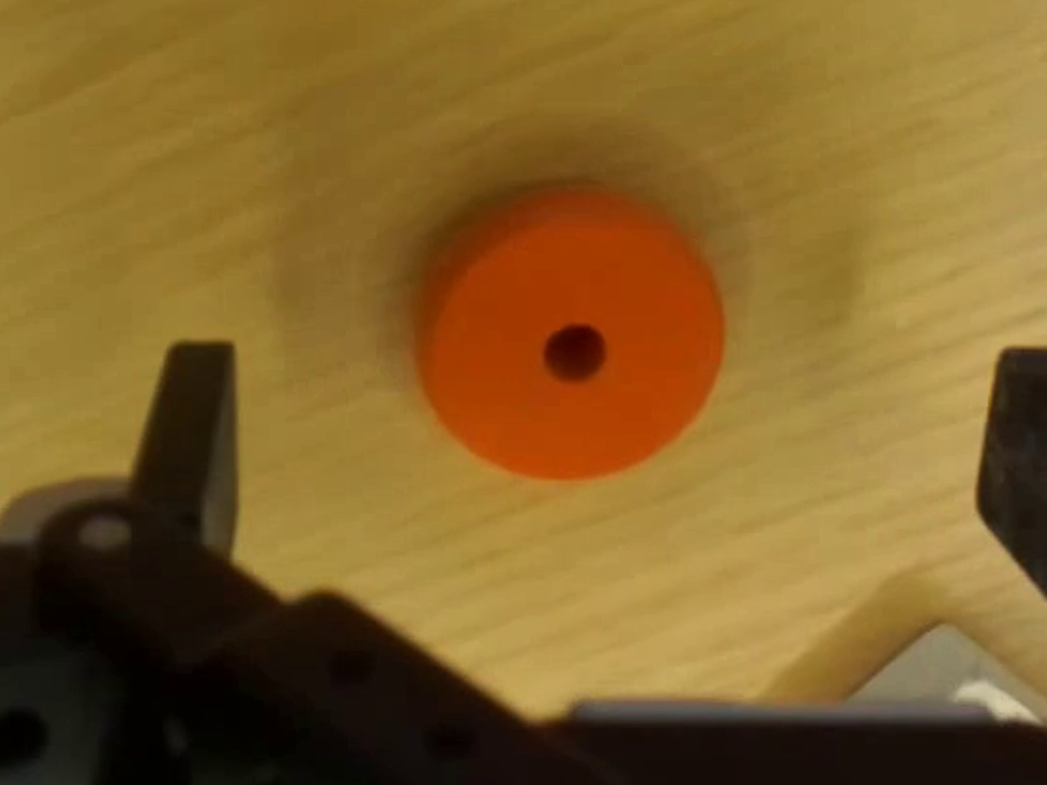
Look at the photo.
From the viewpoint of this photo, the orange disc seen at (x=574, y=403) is 7 inches away.
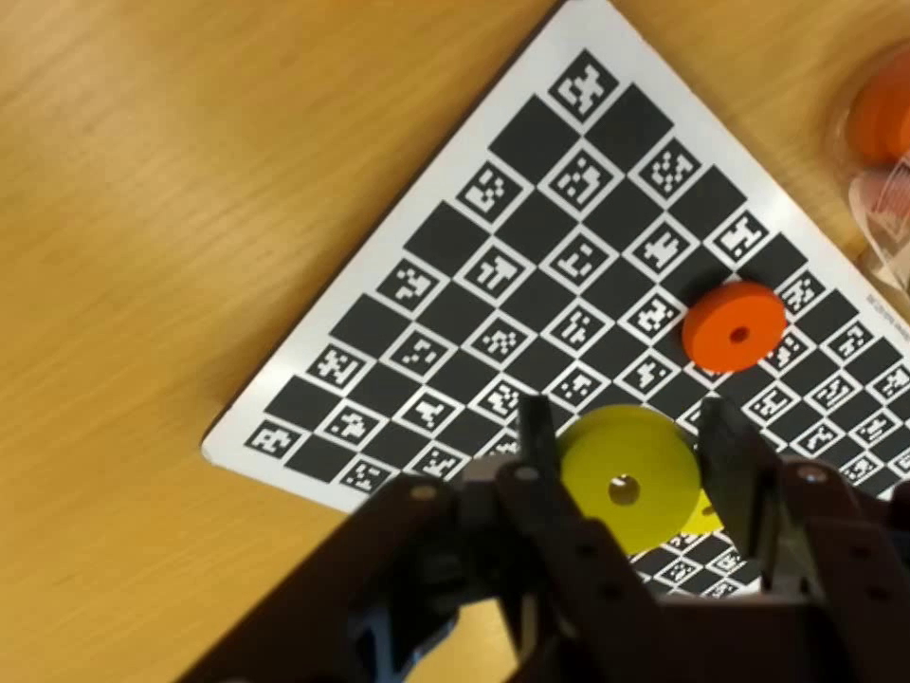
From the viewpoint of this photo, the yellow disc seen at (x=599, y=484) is 6 inches away.
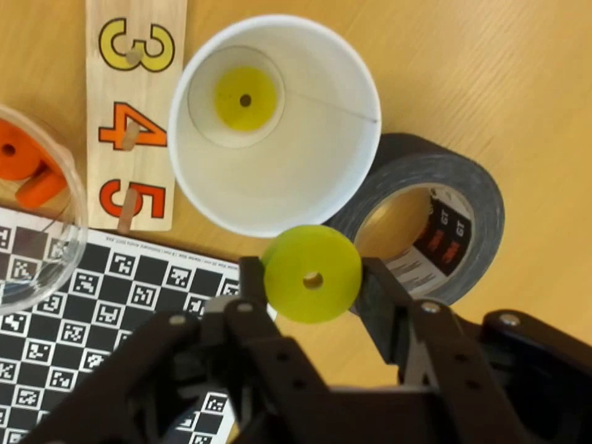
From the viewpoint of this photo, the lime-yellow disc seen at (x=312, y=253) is 6 inches away.
